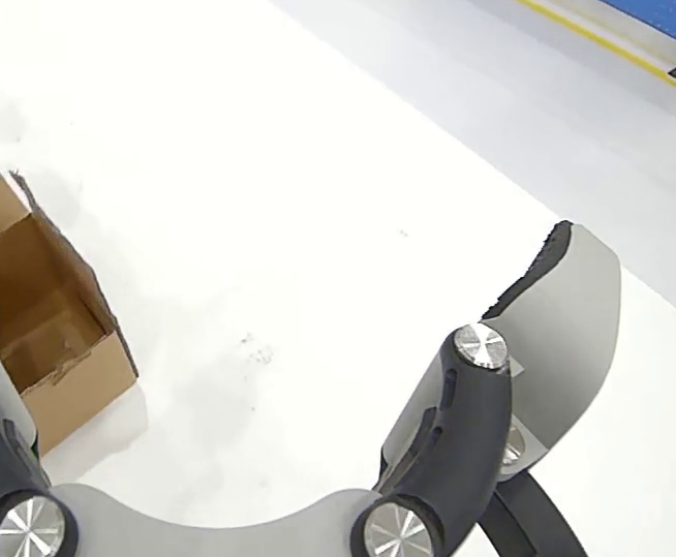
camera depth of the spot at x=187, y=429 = 29 cm
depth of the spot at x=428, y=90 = 180 cm
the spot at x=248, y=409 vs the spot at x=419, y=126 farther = the spot at x=419, y=126
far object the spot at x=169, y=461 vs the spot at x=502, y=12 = the spot at x=502, y=12
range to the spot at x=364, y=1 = 214 cm
